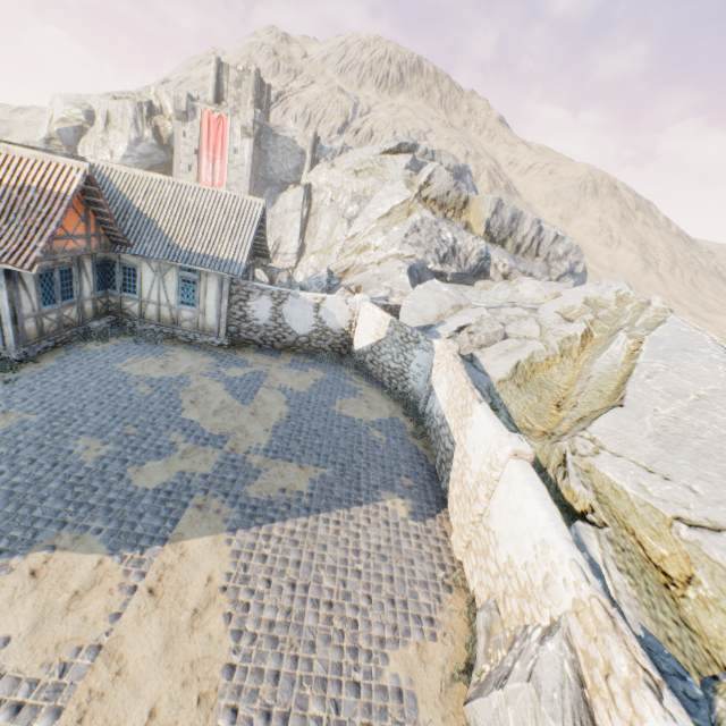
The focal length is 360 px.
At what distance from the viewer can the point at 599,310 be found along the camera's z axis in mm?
18156

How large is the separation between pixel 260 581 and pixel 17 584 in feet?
13.0

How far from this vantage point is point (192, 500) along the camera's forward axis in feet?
27.6

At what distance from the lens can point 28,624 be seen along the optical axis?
18.5ft

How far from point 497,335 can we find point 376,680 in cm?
1301

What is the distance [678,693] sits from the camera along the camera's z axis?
4.72 m

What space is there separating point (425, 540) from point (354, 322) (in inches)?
442

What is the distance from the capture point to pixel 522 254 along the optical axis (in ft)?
113

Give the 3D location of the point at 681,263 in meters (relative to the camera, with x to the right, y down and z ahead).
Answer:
(54.92, -17.13, 62.66)

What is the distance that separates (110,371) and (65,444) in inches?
162

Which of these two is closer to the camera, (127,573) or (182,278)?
(127,573)

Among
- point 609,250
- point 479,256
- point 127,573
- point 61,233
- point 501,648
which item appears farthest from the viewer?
point 609,250

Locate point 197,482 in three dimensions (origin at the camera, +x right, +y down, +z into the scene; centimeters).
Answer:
(-407, 295, 895)

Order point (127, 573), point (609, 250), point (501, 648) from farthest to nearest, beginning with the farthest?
point (609, 250) → point (127, 573) → point (501, 648)

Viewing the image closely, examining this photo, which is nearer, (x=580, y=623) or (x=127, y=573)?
(x=580, y=623)

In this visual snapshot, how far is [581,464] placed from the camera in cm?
865

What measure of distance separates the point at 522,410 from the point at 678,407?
156 inches

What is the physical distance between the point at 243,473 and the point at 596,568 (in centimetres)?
787

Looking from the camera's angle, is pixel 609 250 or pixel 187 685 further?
pixel 609 250

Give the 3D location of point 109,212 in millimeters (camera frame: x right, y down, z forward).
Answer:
(-9112, -5402, 13047)

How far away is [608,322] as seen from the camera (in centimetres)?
1695

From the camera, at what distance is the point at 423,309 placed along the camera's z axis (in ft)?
59.6

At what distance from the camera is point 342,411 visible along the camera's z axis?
44.8 feet
